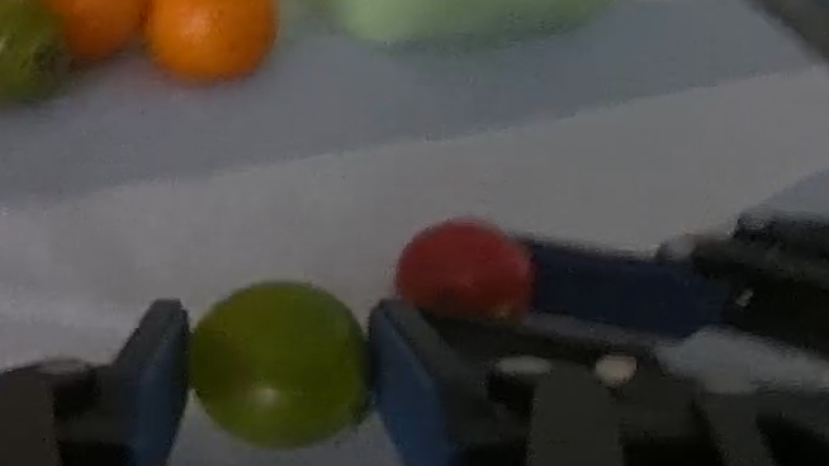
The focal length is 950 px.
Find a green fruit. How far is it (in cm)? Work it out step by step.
Position in the image: (279, 365)
Opposite edges: (276, 281), (282, 448)
Span in the image = √((282 - 276)² + (448 - 281)²) = 167 px
Actual span ≈ 2.5 cm
Distance from the camera = focal length × actual span / span in the image = 950 × 2.5 / 167 = 14.2 cm
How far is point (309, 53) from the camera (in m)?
0.288
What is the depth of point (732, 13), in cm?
45.1
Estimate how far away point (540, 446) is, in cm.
8.2
